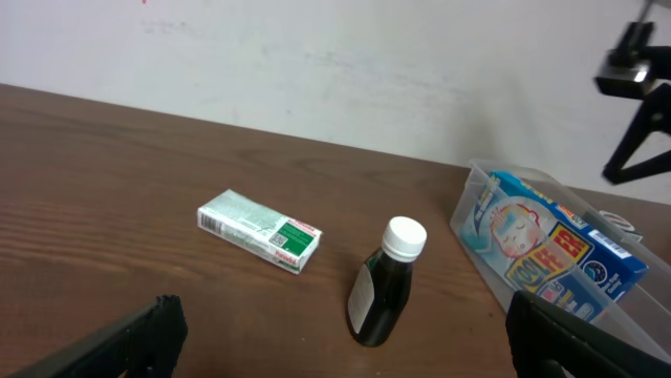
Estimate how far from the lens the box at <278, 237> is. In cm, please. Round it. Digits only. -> 33
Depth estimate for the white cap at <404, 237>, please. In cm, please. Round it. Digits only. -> 24
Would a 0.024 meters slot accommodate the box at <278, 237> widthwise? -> Nope.
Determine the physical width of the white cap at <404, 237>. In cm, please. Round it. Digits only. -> 3
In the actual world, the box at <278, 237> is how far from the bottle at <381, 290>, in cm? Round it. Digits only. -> 12
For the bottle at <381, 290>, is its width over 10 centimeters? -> Nope.
